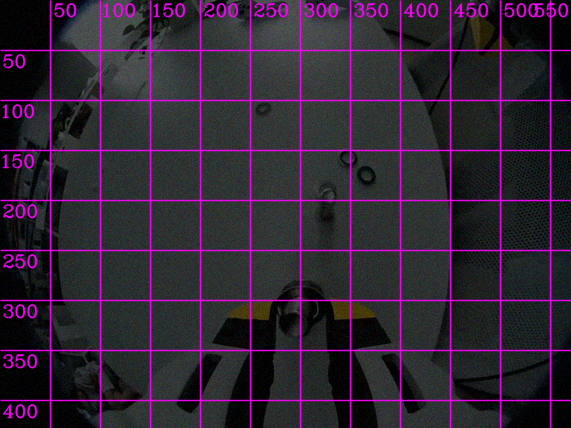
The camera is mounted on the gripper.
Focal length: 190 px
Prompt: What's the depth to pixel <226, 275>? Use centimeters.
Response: ~16.9 cm

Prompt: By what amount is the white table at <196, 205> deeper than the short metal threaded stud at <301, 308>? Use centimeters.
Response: ~8.1 cm

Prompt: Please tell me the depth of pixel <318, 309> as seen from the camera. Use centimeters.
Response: ~11.8 cm

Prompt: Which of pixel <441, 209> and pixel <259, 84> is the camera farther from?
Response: pixel <259, 84>

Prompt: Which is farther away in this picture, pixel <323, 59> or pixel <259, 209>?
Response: pixel <323, 59>

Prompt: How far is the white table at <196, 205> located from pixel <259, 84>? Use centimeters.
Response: ~17.6 cm

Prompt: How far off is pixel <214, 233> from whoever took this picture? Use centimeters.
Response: ~17.6 cm

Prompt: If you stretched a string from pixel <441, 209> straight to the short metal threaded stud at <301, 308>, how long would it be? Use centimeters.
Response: ~17.0 cm

